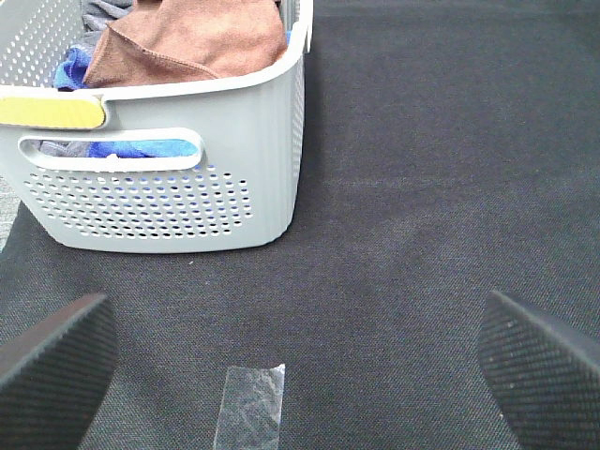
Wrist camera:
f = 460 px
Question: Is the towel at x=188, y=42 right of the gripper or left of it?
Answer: left

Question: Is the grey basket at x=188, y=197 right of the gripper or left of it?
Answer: left

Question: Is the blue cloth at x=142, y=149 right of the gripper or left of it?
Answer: left

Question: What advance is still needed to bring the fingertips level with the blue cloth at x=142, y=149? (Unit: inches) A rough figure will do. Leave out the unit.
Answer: 12

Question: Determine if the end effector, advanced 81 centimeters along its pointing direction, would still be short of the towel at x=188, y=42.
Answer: no

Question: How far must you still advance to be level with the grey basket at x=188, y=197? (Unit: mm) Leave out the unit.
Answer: 234

